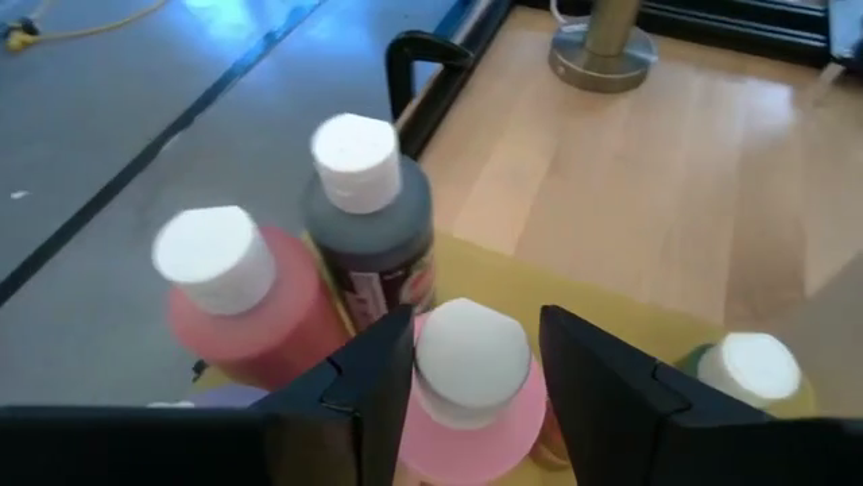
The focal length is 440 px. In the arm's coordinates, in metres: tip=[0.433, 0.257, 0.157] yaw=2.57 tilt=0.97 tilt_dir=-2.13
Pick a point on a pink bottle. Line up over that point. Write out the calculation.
Pink bottle: pixel (471, 354)
Going straight down, the gripper lands at: (459, 452)
Gap right in the picture ~ -0.002 m
Gap up in the picture ~ -0.015 m (as if seen from straight overhead; perspective puts the point's pixel above the landing spot)
Picture right, in the arm's axes = (cos(yaw), sin(yaw)) = (cos(2.57), sin(2.57)) = (-0.841, 0.541)
Picture up, in the arm's axes = (-sin(yaw), cos(yaw)) = (-0.541, -0.841)
Move = gap right * picture right + gap up * picture up = -0.002 * (-0.841, 0.541) + (-0.015) * (-0.541, -0.841) = (0.010, 0.012) m
Target = tip + move = (0.433, 0.257) + (0.010, 0.012) = (0.443, 0.269) m
Length of the move = sqrt(0.010**2 + 0.012**2) = 0.016 m
Lined up before the move (within 0.02 m)? 0.016 < 0.02, so yes
